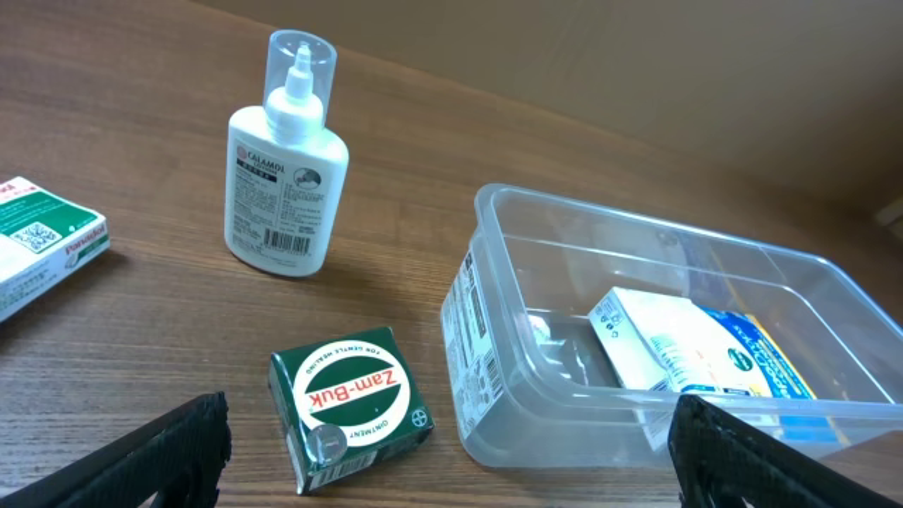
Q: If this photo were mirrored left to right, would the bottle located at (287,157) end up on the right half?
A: Yes.
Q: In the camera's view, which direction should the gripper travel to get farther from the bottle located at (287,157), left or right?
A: Right.
